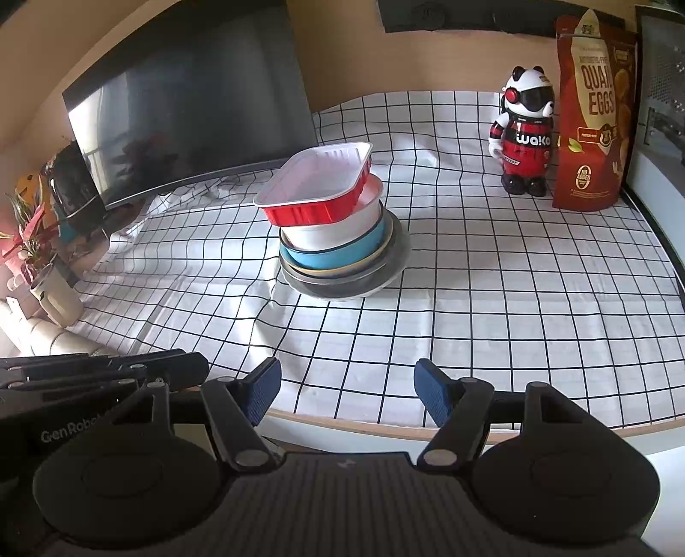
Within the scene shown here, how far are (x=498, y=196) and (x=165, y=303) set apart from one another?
2.107 ft

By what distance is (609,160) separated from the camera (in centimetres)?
37.5

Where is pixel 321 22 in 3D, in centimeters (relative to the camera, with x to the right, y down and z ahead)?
(-4.8, -52.1, 46.7)

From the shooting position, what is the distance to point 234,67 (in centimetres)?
45.9

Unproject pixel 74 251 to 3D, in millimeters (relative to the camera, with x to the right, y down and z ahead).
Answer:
(-895, -127, 779)

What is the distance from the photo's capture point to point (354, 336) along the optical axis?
39.9 centimetres

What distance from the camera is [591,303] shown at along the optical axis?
350 millimetres

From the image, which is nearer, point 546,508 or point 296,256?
point 546,508

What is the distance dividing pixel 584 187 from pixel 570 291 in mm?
216

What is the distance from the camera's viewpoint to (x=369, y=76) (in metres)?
0.542

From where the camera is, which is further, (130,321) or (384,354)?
(130,321)

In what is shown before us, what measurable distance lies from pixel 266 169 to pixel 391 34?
0.369 m

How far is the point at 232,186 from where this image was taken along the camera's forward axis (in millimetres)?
705

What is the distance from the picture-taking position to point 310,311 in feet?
1.447

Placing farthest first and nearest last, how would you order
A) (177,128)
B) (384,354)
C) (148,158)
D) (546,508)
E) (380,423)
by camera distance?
(148,158), (177,128), (384,354), (380,423), (546,508)

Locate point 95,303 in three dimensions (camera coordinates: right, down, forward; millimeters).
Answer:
(-592, 31, 593)

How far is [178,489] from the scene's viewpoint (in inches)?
1.61

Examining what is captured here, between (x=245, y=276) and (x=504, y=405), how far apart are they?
1.588 feet

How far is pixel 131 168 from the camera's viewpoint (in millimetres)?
672

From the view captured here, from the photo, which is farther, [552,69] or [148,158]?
[148,158]

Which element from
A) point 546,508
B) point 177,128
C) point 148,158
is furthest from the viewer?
point 148,158

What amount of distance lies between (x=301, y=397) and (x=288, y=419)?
3.1cm

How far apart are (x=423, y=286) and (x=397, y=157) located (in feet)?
0.995
